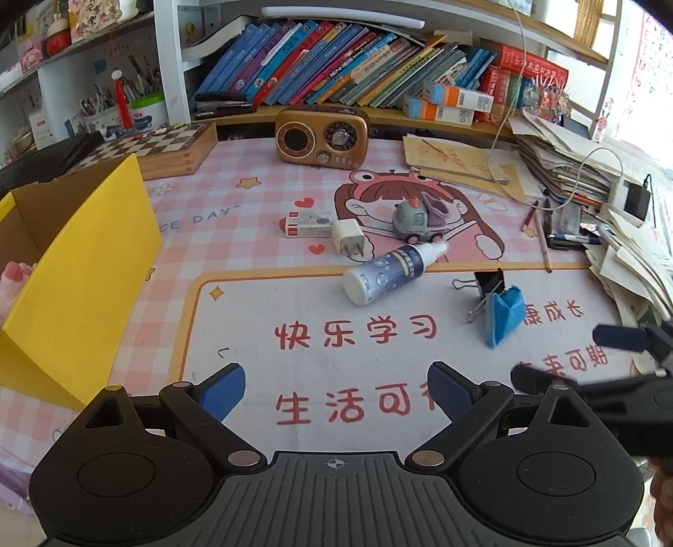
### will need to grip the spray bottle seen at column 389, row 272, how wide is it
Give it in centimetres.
~3.2 cm

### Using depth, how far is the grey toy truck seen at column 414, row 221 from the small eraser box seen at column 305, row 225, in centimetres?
~11.5 cm

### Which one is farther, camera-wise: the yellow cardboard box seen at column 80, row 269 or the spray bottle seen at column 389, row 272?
The spray bottle

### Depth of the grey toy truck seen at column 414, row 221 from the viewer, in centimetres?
~31.8 cm

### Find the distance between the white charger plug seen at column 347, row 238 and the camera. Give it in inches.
~11.9 in

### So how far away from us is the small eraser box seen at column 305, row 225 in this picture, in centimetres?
~32.5 cm

